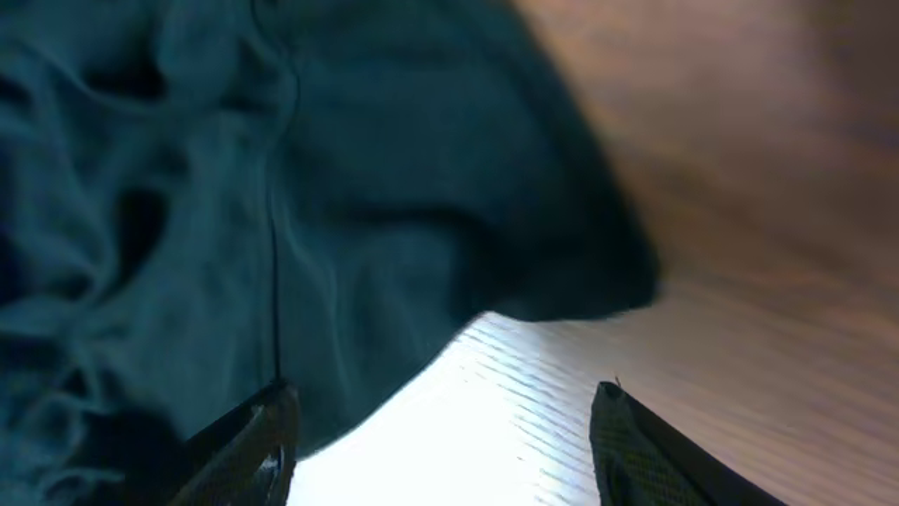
How far off is the cloth at (351,183) from the fingertips in each gripper direction?
(1) left by 1.5 inches, down by 0.8 inches, forward by 4.0 inches
(2) right by 1.5 inches, down by 0.8 inches, forward by 4.0 inches
(3) left by 1.5 inches, up by 0.8 inches, forward by 4.0 inches
(4) right by 1.5 inches, up by 0.8 inches, forward by 4.0 inches
(3) left by 1.5 inches, up by 0.8 inches, forward by 4.0 inches
